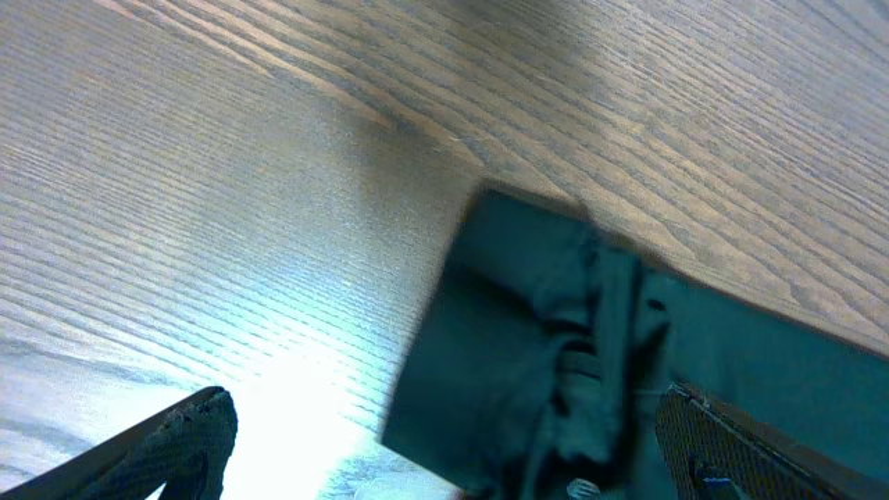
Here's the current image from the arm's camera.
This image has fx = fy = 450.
You're trying to reach the fabric at [563, 332]. Move left or right? Use a full sentence.
=> From the hand's current position, the fabric at [563, 332] is to the right.
How far must the jaws travel forward to reach the level of the fabric at [563, 332] (cm)? Use a full sentence.
=> The along-axis distance from the fingertips to the fabric at [563, 332] works out to 16.2 cm.
